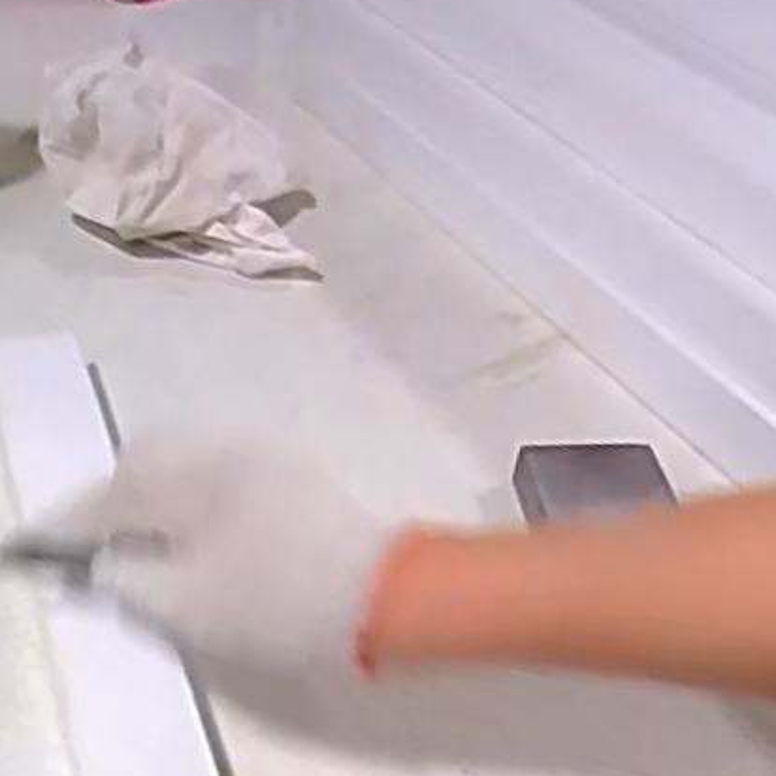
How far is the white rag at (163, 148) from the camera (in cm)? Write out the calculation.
Endpoints: (39, 118), (321, 276)
Physical span: about 20.1 cm
Span in pixels = sqrt((321 - 39)^2 + (276 - 118)^2) = 323 px
Focal length: about 1250 px
Distance = focal length * physical span / span in pixels = 1250 * 20.1 / 323 = 77.8 cm
